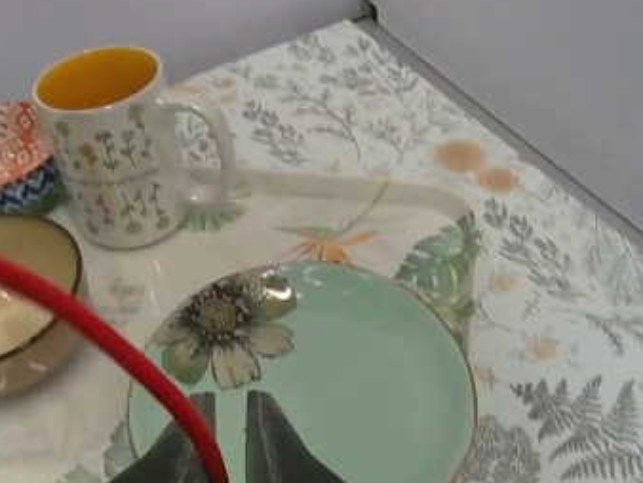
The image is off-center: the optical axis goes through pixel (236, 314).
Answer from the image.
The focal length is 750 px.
Using the camera axes x forward, y left, z up, what are the x, y, z coordinates of the flowered mug in inches? -> [19.9, 2.8, 3.5]
